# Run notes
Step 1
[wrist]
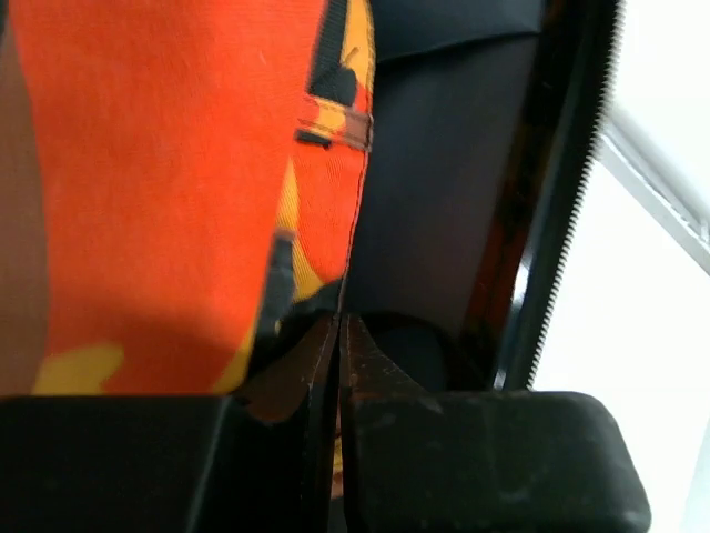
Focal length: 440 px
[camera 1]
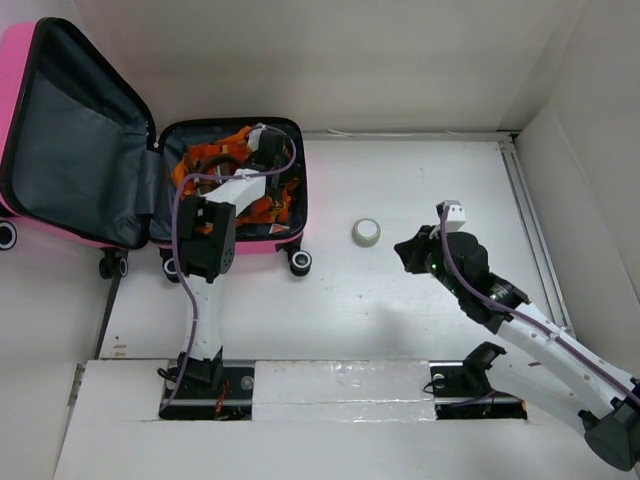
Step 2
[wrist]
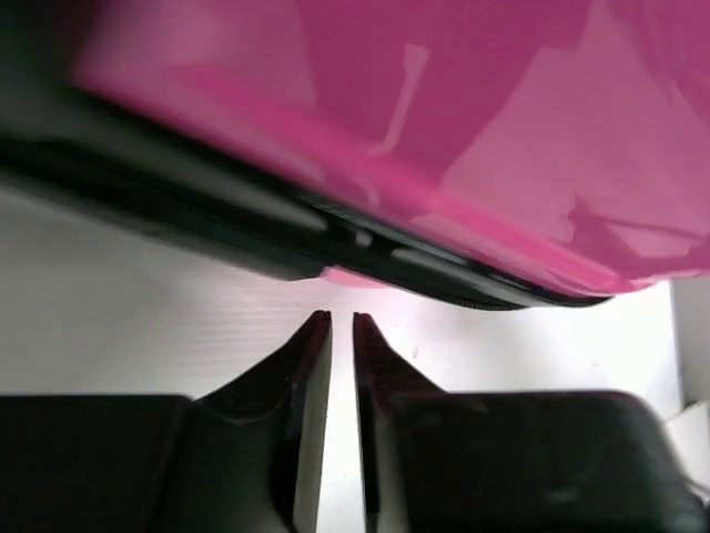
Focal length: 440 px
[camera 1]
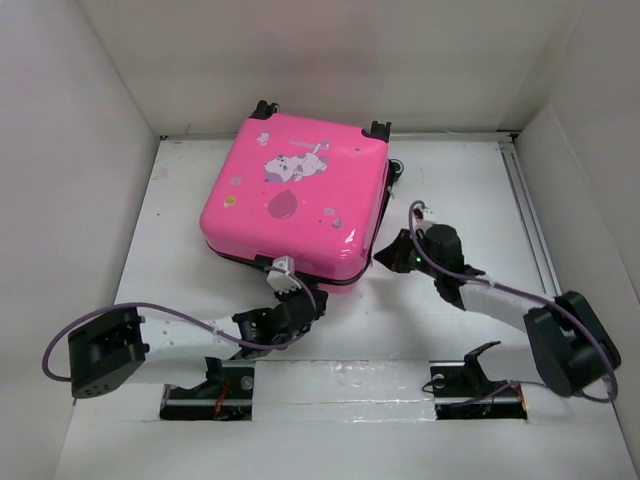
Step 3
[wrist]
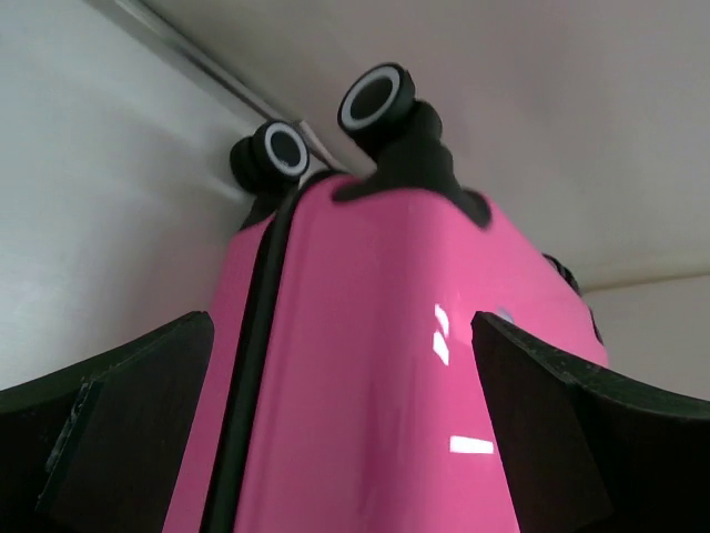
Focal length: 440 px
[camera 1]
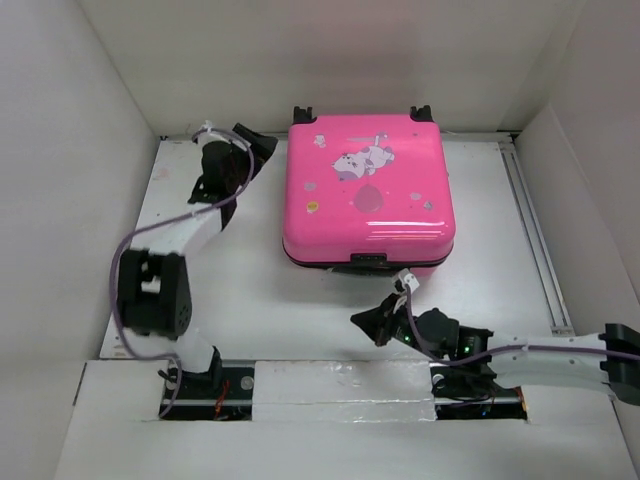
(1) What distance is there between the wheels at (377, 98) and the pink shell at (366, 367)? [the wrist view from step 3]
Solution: Around 6.6 in.
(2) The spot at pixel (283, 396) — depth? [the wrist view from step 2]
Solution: Around 3.0 in.
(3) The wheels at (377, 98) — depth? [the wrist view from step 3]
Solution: Estimated at 10.3 in.
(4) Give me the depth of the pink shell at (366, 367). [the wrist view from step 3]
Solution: Close to 7.1 in.
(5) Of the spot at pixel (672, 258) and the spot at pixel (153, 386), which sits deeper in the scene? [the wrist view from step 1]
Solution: The spot at pixel (672, 258), by depth.
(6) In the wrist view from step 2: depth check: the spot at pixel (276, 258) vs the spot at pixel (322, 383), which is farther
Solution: The spot at pixel (322, 383), by depth.
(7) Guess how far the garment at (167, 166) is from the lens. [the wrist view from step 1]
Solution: Estimated at 3.0 in.
